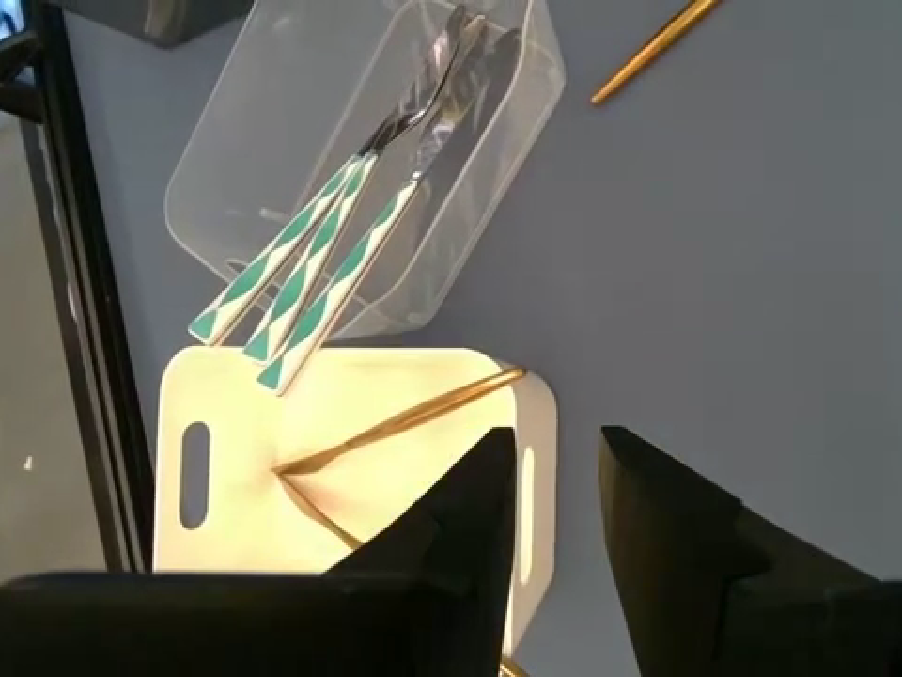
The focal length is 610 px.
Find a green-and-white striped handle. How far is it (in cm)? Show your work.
Position in the image: (215, 322)
Edges: (199, 339), (340, 191)
Size in the image = sqrt((340 - 199)^2 + (339 - 191)^2) = 204 px
Physical size: about 9.6 cm
Depth = focal length * physical size / size in the image = 610 * 9.6 / 204 = 28.7 cm
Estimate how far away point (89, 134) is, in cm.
46.0
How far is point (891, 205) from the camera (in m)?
0.261
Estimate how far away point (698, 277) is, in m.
0.290
